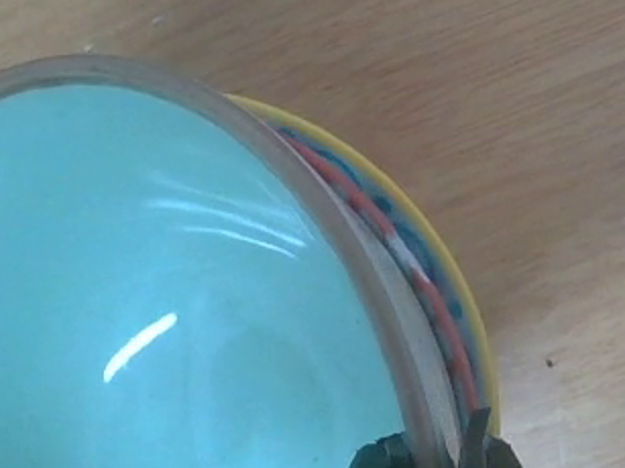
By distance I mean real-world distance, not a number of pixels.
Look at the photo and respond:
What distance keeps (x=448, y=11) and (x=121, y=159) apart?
9.6 centimetres

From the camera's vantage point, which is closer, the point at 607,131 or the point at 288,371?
the point at 288,371

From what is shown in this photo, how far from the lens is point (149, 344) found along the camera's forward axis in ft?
0.497

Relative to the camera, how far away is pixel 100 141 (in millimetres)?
129

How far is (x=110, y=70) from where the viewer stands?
117 mm

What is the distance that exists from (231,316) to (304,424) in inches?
0.87

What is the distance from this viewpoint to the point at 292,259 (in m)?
0.128

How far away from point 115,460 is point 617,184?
12.4 cm

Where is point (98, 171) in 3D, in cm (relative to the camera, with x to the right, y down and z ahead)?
(-3.4, -1.0, 13.5)

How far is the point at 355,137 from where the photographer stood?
0.648 ft

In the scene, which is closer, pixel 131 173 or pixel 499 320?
pixel 131 173

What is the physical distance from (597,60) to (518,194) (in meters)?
0.037

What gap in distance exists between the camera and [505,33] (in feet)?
0.614

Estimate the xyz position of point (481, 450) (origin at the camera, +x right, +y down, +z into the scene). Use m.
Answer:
(0.018, 0.023, 0.084)

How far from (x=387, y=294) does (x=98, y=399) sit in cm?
8.4

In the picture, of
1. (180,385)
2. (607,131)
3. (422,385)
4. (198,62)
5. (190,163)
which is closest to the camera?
(422,385)

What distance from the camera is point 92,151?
13.2 centimetres

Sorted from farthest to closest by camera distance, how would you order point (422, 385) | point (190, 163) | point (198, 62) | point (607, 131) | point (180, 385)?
point (198, 62)
point (607, 131)
point (180, 385)
point (190, 163)
point (422, 385)

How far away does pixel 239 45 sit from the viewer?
0.668 feet

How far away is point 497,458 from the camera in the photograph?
0.270ft

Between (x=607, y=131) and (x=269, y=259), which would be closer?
(x=269, y=259)

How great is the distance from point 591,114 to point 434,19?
44mm

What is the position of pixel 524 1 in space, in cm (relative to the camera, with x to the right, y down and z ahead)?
(5.1, -5.6, 18.6)
